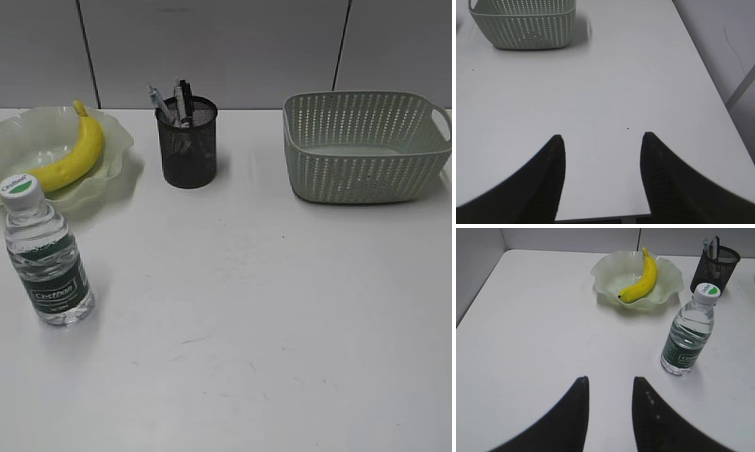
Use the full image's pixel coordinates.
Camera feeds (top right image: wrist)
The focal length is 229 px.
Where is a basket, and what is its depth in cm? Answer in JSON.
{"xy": [523, 28], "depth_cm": 45.2}
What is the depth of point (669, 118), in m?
0.406
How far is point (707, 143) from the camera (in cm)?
37.8
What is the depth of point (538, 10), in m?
0.566
